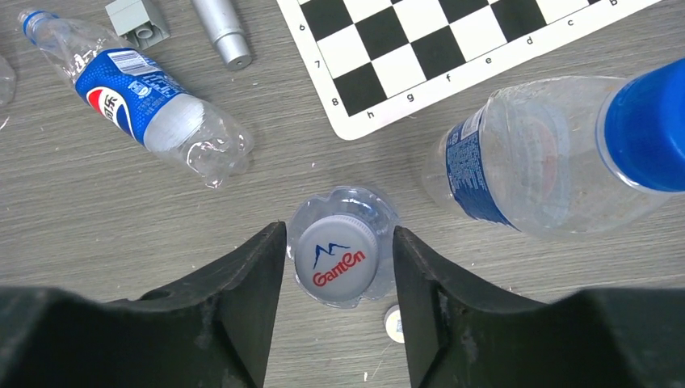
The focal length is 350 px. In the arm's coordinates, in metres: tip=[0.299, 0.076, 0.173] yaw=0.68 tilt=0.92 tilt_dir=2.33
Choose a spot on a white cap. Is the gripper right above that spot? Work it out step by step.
White cap: at (336, 252)
Where the gripper would land: (337, 234)
Gap right in the picture ≈ 0.001 m
Gap up in the picture ≈ -0.006 m
Picture right, in the arm's axes = (cos(yaw), sin(yaw)) = (cos(0.68), sin(0.68)) = (0.778, 0.629)
Picture up, in the arm's axes = (-sin(yaw), cos(yaw)) = (-0.629, 0.778)
Move = gap right × picture right + gap up × picture up = 0.001 × (0.778, 0.629) + (-0.006) × (-0.629, 0.778) = (0.005, -0.004) m
Goal = tip + move = (0.299, 0.076) + (0.005, -0.004) = (0.304, 0.072) m
Distance to move = √(0.005² + (-0.004)²) = 0.006 m
Lined up (within 0.02 m)? 0.006 < 0.02, so yes
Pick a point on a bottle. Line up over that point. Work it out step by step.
Bottle: at (187, 131)
Where the gripper would land: (337, 234)
Gap right in the picture ≈ -0.128 m
Gap up in the picture ≈ 0.069 m
Picture right, in the arm's axes = (cos(yaw), sin(yaw)) = (cos(0.68), sin(0.68)) = (0.778, 0.629)
Picture up, in the arm's axes = (-sin(yaw), cos(yaw)) = (-0.629, 0.778)
Move = gap right × picture right + gap up × picture up = -0.128 × (0.778, 0.629) + 0.069 × (-0.629, 0.778) = (-0.143, -0.027) m
Goal = tip + move = (0.299, 0.076) + (-0.143, -0.027) = (0.156, 0.049) m
Distance to move = √((-0.143)² + (-0.027)²) = 0.146 m
Lined up to begin with (within 0.02 m)? 0.146 ≥ 0.02, so no
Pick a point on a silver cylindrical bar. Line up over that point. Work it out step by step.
Silver cylindrical bar: at (229, 42)
Where the gripper would land: (337, 234)
Gap right in the picture ≈ -0.108 m
Gap up in the picture ≈ 0.150 m
Picture right, in the arm's axes = (cos(yaw), sin(yaw)) = (cos(0.68), sin(0.68)) = (0.778, 0.629)
Picture up, in the arm's axes = (-sin(yaw), cos(yaw)) = (-0.629, 0.778)
Move = gap right × picture right + gap up × picture up = -0.108 × (0.778, 0.629) + 0.150 × (-0.629, 0.778) = (-0.178, 0.049) m
Goal = tip + move = (0.299, 0.076) + (-0.178, 0.049) = (0.121, 0.125) m
Distance to move = √((-0.178)² + 0.049²) = 0.185 m
Lined up to begin with (within 0.02 m)? 0.185 ≥ 0.02, so no
